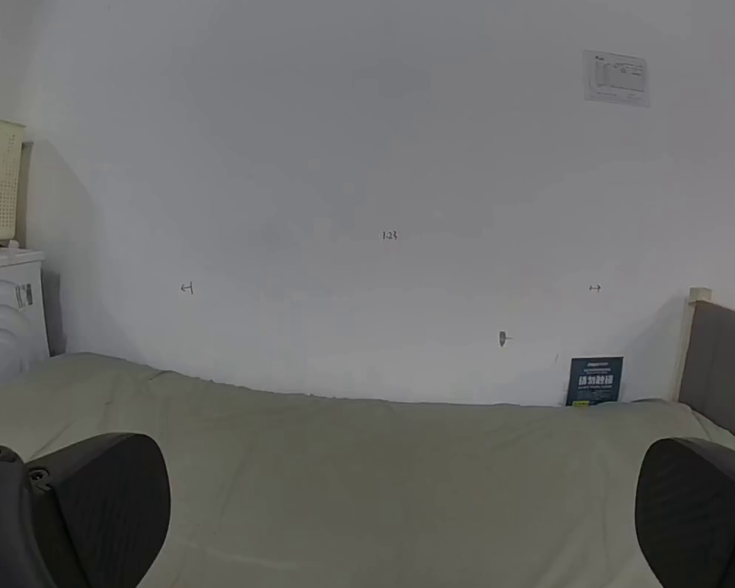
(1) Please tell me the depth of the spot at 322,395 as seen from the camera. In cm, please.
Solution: 125.4 cm
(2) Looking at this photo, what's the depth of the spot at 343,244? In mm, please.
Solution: 1182 mm
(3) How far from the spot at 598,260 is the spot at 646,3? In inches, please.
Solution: 34.3 in
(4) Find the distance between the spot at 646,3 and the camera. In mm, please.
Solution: 905 mm
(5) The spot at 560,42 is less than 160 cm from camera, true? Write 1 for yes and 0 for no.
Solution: 1
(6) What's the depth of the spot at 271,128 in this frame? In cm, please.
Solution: 115.3 cm
